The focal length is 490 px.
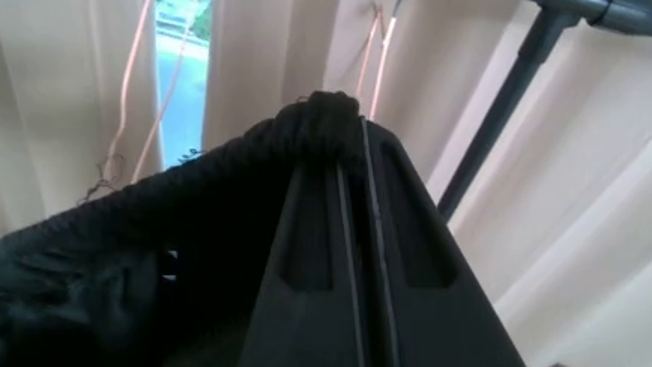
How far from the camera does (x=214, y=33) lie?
0.641 m

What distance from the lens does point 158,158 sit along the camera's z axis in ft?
2.885

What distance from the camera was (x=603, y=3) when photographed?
1.145 feet

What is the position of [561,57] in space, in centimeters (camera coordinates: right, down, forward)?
(31.4, -16.8, 65.6)

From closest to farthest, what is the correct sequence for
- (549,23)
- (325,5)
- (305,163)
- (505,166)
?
(305,163)
(549,23)
(325,5)
(505,166)

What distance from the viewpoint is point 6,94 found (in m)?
0.854

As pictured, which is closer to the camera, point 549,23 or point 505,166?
point 549,23

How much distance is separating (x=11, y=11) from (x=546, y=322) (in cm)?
108.8

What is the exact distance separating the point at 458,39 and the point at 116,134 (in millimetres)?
626

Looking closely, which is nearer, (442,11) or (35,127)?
(442,11)

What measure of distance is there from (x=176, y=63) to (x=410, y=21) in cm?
35.6

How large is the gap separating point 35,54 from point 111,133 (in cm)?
19.7

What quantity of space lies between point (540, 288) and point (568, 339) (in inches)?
6.45

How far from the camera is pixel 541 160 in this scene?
0.754 m

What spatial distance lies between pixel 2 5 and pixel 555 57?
771mm

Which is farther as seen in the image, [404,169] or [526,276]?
[526,276]

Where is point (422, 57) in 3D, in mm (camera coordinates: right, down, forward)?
(132, -171, 668)

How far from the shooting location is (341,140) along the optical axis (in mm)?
107

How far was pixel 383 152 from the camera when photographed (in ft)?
0.366

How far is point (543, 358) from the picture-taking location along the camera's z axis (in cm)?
109.6

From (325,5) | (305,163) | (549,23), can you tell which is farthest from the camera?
(325,5)

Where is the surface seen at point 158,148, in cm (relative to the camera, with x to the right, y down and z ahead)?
(-29.3, -6.2, 85.3)

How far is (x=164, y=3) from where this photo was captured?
659mm
